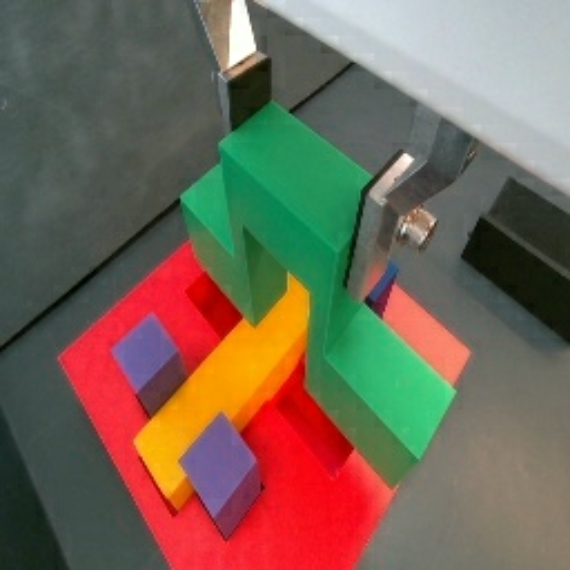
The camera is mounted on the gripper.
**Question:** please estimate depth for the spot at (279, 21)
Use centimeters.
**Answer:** Around 47.7 cm.

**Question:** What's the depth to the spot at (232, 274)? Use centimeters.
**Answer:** Around 20.7 cm.

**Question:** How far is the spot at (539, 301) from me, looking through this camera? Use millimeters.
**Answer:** Around 339 mm.

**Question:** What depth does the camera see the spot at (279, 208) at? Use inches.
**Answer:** Around 5.2 in.

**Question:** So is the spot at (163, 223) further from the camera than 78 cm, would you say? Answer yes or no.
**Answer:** No.

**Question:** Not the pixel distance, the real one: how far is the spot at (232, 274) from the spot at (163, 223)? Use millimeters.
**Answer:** Around 232 mm.

